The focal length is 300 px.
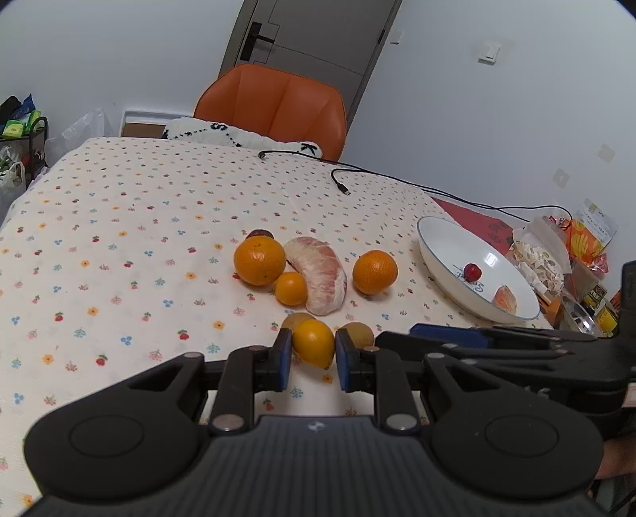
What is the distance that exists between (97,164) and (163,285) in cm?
24.9

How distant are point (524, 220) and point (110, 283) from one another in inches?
43.11

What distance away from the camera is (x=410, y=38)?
1.240m

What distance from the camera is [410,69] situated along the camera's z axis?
127.0 cm

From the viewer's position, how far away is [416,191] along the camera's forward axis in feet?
2.124

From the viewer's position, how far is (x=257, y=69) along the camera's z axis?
799 mm

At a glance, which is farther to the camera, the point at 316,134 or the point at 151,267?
the point at 316,134

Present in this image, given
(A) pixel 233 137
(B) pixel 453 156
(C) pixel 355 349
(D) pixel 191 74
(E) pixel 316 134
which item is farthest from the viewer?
(D) pixel 191 74

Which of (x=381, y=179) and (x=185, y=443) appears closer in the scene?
(x=185, y=443)

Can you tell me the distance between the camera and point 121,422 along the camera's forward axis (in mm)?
50

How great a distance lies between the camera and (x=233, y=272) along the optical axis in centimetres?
23.1

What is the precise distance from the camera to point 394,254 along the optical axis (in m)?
0.351

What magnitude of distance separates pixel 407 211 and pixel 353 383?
452 mm

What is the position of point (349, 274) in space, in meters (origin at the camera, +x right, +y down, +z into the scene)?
(0.032, 0.008, 0.285)

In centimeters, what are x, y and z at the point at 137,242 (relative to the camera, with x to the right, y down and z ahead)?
(-15.0, -1.9, 21.6)

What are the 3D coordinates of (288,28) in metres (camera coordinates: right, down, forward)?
(-0.149, -1.298, 1.228)

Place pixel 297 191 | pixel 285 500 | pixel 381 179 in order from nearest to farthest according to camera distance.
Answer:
pixel 285 500
pixel 297 191
pixel 381 179

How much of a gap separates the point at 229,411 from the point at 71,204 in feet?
0.945

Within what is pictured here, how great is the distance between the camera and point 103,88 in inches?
41.41

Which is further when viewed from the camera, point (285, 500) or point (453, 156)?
point (453, 156)

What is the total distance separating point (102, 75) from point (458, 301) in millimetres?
1796

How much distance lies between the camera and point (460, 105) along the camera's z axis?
103.5cm

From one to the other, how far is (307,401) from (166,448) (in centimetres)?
12.7
